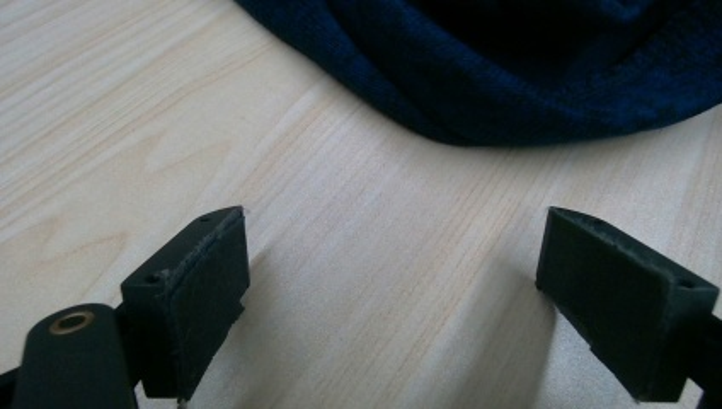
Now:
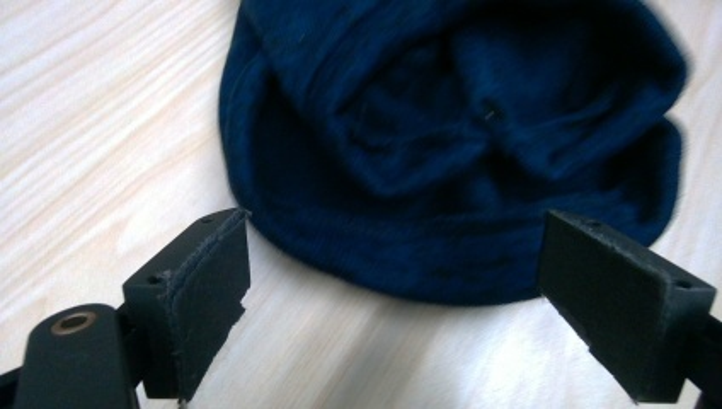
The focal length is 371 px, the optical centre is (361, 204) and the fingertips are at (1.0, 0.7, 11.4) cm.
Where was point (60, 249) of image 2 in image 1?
[79, 164]
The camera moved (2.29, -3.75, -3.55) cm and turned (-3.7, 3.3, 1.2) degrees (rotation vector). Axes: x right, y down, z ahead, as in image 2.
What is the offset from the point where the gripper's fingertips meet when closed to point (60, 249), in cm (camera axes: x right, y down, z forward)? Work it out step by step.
Same point in image 1: (79, 164)
Lens distortion: small
With the camera's turn undone = (79, 164) rotated by (3.7, -3.3, -1.2) degrees = (40, 144)
Parallax in y = 144 - 249 = -105 px
Pixels from centre = 144 - 204 = -60 px
Depth = (focal length * move down - pixels from centre * move ahead) / parallax = (371 * (-3.75) - (-60) * (-3.55)) / (-105) = (-1391.25 - 213) / (-105) = -1604.25 / (-105) = 15.3 cm
Right of the camera: about -12.6 cm
Down from the camera: about 1.9 cm
From the fingertips = (right, down, depth) - fingertips = (-12.6, 1.9, 15.3) - (1.0, 0.7, 11.4) = (-13.6, 1.2, 3.9) cm
Between the fingers? no
